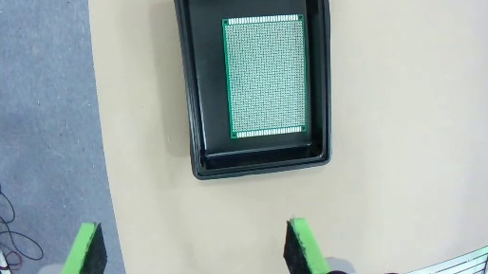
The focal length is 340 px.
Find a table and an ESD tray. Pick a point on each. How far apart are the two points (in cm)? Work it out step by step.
Table: pixel (384, 33), depth ≈ 31.7 cm
ESD tray: pixel (203, 100), depth ≈ 33.5 cm
Gap in the image plane ≈ 20.6 cm
Depth gap = 33.5 - 31.7 = 1.8 cm
Distance = √(gap in the image plane² + depth gap²) = √(20.6² + 1.8²) = 20.7 cm
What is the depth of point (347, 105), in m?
0.34
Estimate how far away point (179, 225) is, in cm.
38.1
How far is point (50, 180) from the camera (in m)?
1.33
